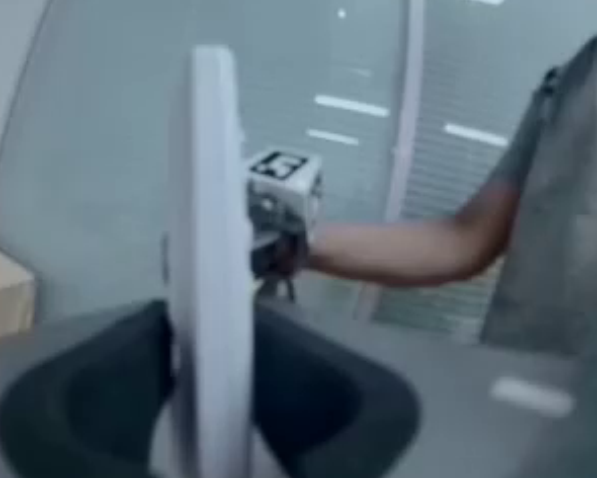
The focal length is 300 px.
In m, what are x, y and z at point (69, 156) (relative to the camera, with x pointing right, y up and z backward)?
(-0.592, 0.190, -0.630)

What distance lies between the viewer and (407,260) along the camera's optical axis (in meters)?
0.393

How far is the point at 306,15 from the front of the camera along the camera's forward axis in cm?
61.9

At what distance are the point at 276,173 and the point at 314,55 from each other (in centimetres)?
50.1

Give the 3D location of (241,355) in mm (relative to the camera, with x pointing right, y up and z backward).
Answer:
(-15, -34, -89)

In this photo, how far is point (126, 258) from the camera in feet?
2.208

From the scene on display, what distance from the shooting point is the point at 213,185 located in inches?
3.38

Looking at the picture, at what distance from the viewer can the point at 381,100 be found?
0.659 metres

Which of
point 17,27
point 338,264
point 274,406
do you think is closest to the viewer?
point 274,406

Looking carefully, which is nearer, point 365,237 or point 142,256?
point 365,237

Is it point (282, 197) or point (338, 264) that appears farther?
point (338, 264)

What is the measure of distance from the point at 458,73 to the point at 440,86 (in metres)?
0.061

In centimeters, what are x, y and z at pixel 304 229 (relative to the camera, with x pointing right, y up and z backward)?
(0.6, 0.8, -29.1)

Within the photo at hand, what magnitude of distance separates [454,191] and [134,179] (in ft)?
2.412

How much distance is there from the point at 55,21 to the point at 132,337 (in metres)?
1.067

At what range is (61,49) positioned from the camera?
58.1 centimetres

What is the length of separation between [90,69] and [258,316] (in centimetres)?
87.2

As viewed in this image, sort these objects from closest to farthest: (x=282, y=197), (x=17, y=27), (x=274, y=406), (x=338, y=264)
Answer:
1. (x=274, y=406)
2. (x=282, y=197)
3. (x=338, y=264)
4. (x=17, y=27)

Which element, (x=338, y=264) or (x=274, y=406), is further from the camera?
(x=338, y=264)

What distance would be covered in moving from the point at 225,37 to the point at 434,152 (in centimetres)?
55.6

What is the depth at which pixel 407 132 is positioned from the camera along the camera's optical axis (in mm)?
661

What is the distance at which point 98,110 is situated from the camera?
0.618 m

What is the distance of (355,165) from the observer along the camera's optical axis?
67.6 cm
